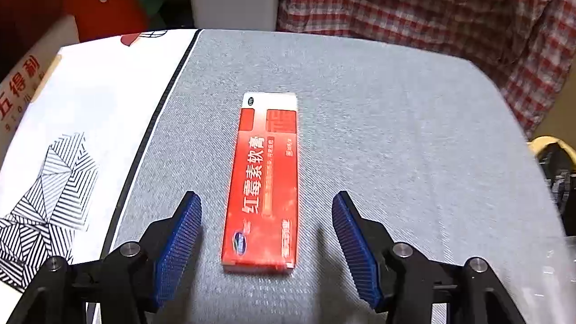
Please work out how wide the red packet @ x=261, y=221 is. about 0.03 m
